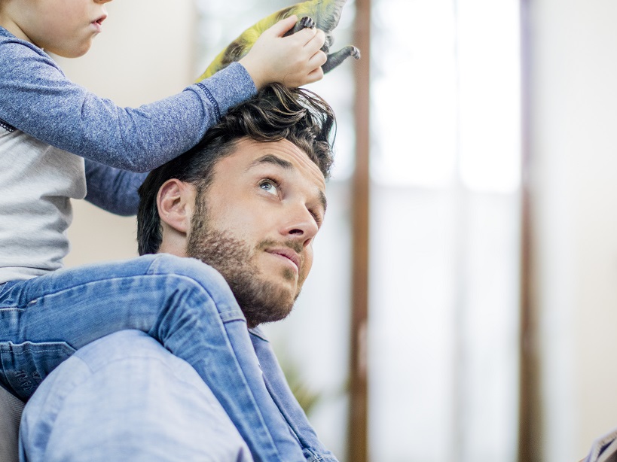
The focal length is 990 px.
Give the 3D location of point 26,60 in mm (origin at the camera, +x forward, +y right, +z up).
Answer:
(1411, -404, 244)

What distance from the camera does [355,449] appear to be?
5.02 meters

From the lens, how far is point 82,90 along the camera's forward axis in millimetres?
1433

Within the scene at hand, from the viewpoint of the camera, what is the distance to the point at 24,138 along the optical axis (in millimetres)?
1453

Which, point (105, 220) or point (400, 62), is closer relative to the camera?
point (105, 220)

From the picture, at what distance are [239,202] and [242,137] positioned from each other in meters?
0.12

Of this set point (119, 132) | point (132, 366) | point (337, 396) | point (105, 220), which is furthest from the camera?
point (337, 396)

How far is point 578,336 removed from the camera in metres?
5.07

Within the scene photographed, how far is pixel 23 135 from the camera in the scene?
1.45 m

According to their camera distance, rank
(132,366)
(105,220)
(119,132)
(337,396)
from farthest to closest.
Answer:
1. (337,396)
2. (105,220)
3. (119,132)
4. (132,366)

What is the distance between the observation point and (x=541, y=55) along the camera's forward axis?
17.5 ft

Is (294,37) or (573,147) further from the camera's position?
(573,147)

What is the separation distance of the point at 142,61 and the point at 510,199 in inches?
85.0

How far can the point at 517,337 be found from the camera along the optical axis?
5.33 meters

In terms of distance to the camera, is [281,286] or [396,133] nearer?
[281,286]

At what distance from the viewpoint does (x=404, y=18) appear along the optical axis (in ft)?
17.5

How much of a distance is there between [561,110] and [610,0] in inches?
25.5

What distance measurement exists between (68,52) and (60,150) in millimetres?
174

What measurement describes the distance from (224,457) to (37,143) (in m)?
0.63

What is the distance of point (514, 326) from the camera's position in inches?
210

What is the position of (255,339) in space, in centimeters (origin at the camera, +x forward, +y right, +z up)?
(152, -8, -17)

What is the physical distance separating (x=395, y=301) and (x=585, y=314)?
96 cm

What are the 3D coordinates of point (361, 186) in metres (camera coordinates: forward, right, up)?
(5.10, 0.27, 0.23)
